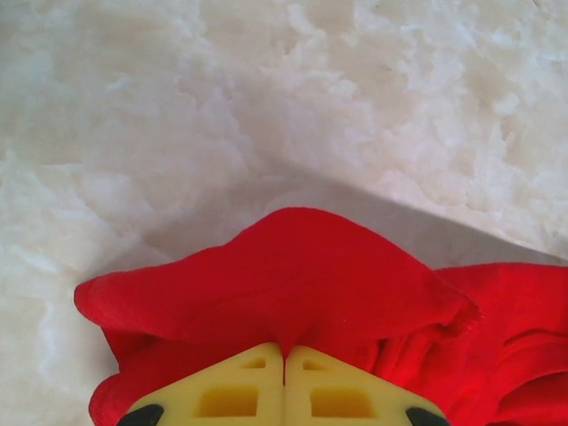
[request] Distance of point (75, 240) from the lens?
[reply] Close to 232 millimeters.
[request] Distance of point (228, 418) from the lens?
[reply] Close to 62 millimeters.
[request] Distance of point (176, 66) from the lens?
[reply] Close to 263 millimeters.
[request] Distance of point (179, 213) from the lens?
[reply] Close to 246 millimeters.
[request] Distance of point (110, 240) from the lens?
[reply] Close to 236 millimeters.
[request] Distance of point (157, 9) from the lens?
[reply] Close to 268 millimeters.
